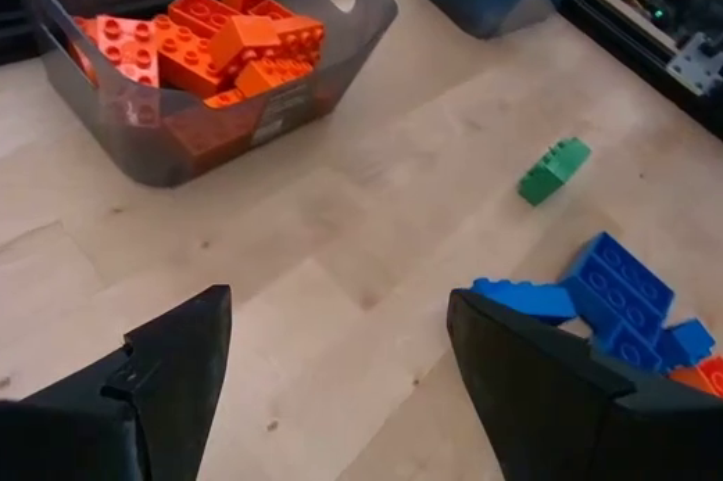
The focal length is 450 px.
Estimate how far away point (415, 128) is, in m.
0.368
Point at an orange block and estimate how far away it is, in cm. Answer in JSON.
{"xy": [199, 11], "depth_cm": 31.5}
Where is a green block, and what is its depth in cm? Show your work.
Position in the image: (559, 164)
Opposite edges: (524, 198), (581, 141)
Size in the image = sqrt((581 - 524)**2 + (198 - 141)**2) = 81 px
Actual size ~ 6.7 cm
Depth = focal length * actual size / size in the image = 450 * 6.7 / 81 = 37.2 cm
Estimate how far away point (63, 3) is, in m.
0.275
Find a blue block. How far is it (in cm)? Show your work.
Position in the image: (540, 301)
Opposite edges: (496, 281), (576, 313)
Size in the image = sqrt((576 - 496)**2 + (313 - 281)**2) = 86 px
Actual size ~ 5.3 cm
Depth = focal length * actual size / size in the image = 450 * 5.3 / 86 = 27.7 cm
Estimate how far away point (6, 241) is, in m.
0.225
